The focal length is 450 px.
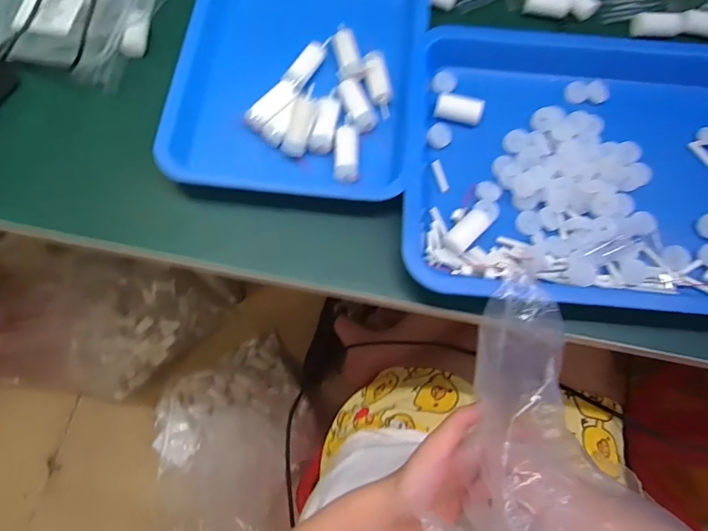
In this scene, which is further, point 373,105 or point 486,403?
point 373,105

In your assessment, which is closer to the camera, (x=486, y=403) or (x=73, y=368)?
(x=486, y=403)

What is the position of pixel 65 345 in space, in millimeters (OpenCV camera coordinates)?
(-636, 177, 988)

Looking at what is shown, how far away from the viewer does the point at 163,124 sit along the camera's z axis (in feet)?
1.273

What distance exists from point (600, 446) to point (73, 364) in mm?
1026

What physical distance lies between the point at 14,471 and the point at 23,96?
41.10 inches

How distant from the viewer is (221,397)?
0.953 m

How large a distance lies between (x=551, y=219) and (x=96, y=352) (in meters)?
0.959

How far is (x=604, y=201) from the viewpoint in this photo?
1.238ft

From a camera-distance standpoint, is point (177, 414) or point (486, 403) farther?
point (177, 414)

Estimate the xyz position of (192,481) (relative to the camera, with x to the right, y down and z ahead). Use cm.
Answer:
(-30.7, 41.1, 85.0)

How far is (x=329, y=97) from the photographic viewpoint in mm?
415

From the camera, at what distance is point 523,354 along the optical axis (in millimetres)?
428

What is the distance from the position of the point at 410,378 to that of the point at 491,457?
23.3 cm

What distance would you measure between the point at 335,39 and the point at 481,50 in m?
0.183

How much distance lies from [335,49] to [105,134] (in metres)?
0.241

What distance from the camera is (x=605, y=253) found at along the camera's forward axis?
1.231 ft

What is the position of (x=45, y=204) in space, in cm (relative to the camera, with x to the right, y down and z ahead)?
(-29.4, -5.8, 42.6)

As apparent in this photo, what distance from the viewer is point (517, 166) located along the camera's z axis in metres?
0.393

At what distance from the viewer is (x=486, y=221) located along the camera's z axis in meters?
0.376

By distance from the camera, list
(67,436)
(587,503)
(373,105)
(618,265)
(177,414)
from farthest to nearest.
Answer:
(67,436)
(177,414)
(373,105)
(618,265)
(587,503)

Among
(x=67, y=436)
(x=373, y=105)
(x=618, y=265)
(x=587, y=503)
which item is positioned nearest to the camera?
(x=587, y=503)

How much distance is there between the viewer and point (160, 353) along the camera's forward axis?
1021 mm
